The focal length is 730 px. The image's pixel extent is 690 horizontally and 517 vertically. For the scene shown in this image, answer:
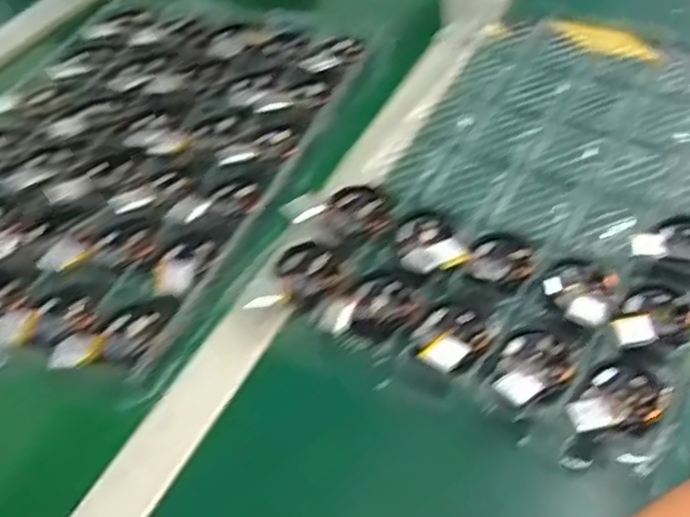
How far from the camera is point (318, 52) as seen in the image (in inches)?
28.44

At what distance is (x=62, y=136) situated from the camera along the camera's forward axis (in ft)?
2.316

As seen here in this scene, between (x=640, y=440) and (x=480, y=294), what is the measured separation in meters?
0.150

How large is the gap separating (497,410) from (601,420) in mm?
62

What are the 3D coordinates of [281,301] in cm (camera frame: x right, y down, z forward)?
(-3.8, 2.9, 50.3)

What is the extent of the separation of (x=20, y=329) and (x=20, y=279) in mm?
55

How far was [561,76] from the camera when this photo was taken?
2.179 ft

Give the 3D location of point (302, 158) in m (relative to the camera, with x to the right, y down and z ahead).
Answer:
(-0.031, -0.083, 0.639)

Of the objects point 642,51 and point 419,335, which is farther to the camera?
point 642,51

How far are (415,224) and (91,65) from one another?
402mm

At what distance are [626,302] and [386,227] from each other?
0.603ft

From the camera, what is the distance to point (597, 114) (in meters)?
0.619

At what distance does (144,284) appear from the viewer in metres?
0.548

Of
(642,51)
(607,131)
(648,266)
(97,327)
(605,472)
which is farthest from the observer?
(642,51)

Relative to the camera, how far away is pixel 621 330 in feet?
1.421

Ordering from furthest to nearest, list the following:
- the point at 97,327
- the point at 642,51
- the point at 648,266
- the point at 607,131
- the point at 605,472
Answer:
1. the point at 642,51
2. the point at 607,131
3. the point at 97,327
4. the point at 648,266
5. the point at 605,472

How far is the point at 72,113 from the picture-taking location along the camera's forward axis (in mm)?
724

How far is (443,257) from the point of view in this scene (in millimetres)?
505

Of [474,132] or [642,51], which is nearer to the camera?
[474,132]

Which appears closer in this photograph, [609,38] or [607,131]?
[607,131]

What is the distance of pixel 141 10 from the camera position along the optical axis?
84.0 cm

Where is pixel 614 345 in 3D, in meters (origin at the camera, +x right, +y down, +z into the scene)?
(0.166, 0.054, 0.430)

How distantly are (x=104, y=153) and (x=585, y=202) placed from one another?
405 mm
